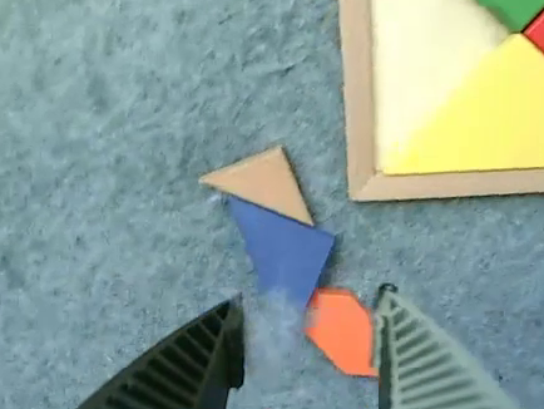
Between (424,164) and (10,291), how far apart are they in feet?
0.598

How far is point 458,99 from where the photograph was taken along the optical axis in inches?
8.17

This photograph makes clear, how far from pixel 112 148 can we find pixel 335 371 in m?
0.134

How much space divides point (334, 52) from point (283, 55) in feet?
0.061

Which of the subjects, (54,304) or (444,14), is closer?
(444,14)

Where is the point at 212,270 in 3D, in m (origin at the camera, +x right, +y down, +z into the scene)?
(-0.025, 0.028, 0.237)

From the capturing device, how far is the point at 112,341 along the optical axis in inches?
9.79

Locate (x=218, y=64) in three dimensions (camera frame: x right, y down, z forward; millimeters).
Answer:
(-20, -52, 215)

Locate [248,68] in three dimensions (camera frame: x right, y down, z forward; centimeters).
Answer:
(-0.9, -5.1, 21.5)

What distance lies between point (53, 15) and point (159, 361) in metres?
0.159

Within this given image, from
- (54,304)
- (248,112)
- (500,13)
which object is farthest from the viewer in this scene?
(54,304)

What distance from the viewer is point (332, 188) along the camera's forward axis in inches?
8.88

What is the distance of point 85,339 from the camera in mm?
250

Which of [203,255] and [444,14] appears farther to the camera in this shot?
[203,255]

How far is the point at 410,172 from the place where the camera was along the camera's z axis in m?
0.217

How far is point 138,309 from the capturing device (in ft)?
0.797

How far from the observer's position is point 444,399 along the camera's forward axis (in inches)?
3.57

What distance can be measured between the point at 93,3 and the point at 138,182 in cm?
6.8

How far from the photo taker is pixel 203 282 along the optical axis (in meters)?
0.239

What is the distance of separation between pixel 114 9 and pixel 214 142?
6.0 centimetres

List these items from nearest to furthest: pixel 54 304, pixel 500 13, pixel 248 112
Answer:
pixel 500 13 < pixel 248 112 < pixel 54 304

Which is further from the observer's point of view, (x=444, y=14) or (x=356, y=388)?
(x=356, y=388)

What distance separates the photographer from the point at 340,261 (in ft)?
0.766
